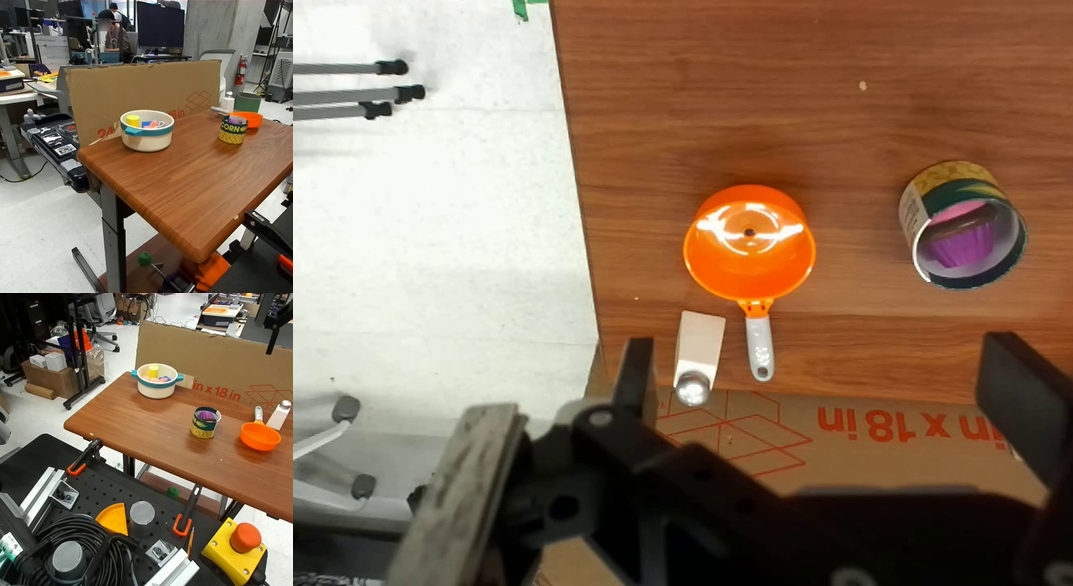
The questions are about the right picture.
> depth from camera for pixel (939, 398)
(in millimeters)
Estimated at 499 millimeters.
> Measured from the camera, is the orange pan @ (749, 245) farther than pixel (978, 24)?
Yes
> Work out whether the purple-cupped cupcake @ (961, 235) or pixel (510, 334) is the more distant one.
It's pixel (510, 334).
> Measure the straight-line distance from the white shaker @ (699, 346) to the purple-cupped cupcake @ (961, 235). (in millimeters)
I'd say 197 millimeters.
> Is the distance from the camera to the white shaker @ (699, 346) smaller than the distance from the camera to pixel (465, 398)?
Yes
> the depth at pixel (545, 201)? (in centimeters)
Approximately 128.9 centimeters.
